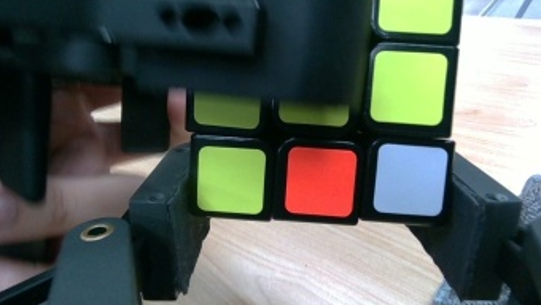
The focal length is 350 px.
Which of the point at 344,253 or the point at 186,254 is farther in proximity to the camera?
the point at 344,253

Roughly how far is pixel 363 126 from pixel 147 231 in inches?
1.96

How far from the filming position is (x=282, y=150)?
0.074 metres

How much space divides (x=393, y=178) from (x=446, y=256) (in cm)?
2.4

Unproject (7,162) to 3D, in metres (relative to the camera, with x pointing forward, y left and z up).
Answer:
(0.095, 0.071, -0.003)

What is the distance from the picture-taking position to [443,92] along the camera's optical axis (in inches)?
2.75

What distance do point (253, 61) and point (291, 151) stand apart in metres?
0.021

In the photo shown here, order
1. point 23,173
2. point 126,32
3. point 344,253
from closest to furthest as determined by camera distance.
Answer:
point 126,32
point 23,173
point 344,253

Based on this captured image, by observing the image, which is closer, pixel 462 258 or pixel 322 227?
pixel 462 258

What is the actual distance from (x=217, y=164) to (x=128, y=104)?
2.65 inches

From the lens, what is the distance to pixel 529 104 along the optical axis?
0.926 ft

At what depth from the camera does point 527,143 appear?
245 millimetres

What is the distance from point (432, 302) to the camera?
17.0 cm

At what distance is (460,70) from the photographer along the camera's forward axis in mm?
345

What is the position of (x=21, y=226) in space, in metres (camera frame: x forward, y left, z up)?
(0.100, 0.071, -0.021)

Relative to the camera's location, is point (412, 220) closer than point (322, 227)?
Yes

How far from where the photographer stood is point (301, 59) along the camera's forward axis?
0.063m

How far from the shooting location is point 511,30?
0.401m

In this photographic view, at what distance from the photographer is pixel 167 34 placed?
63 mm

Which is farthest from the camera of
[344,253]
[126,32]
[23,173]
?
[344,253]

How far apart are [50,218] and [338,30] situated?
99 millimetres

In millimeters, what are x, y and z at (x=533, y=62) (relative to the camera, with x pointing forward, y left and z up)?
(333, -263, 90)
